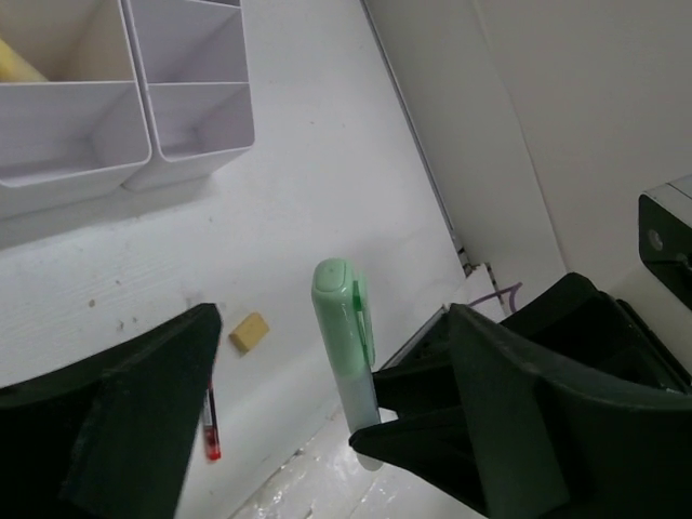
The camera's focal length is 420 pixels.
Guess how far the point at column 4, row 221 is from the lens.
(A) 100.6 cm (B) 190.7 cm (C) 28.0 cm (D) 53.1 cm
C
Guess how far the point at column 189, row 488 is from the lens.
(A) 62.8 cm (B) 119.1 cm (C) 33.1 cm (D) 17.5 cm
C
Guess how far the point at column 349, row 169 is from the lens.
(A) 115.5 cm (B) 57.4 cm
B
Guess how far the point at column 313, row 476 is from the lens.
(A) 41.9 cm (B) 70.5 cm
A
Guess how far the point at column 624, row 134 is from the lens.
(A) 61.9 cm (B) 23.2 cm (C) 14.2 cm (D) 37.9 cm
A
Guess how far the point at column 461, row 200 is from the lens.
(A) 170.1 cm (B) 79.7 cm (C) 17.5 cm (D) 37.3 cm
B
